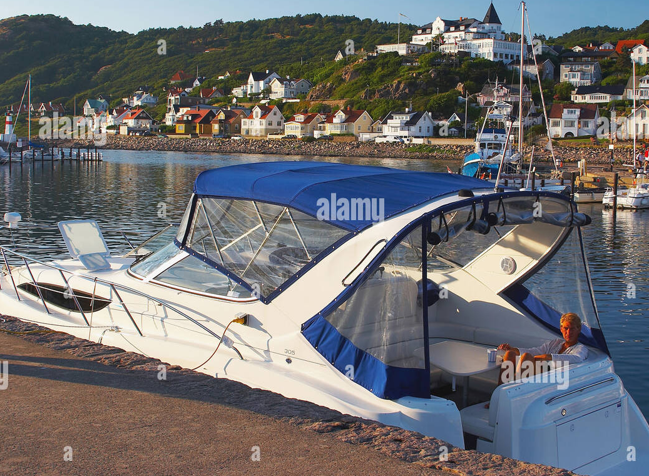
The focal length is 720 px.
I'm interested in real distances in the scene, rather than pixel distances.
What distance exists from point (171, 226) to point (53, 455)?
636 cm

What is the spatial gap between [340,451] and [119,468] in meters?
1.60

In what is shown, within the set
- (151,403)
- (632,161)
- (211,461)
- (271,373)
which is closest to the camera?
(211,461)

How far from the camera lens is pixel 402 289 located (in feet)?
23.5

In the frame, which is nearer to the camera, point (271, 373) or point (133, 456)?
point (133, 456)

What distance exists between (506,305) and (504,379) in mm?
1499

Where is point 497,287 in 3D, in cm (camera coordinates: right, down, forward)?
(208, 59, 859)

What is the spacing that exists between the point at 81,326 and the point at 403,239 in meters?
5.30

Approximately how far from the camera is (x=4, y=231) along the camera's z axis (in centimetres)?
3174

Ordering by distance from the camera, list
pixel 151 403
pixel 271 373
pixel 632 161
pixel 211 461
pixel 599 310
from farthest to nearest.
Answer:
pixel 632 161
pixel 599 310
pixel 271 373
pixel 151 403
pixel 211 461

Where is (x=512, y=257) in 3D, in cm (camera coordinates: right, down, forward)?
(224, 23, 854)

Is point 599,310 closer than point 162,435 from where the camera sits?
No

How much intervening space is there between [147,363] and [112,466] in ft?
8.81

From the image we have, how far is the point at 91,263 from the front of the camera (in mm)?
11300

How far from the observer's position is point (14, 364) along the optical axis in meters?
7.65

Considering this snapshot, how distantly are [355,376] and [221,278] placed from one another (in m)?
2.53

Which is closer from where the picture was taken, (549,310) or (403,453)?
(403,453)

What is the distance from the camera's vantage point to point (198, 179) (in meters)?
9.45

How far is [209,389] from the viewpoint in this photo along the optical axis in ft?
22.9

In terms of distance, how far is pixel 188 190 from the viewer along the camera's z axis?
52774mm

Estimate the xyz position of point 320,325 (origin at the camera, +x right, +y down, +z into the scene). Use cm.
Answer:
(-4, 88, 725)

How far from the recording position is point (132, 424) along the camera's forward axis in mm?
5940

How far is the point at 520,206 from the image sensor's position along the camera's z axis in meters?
7.58
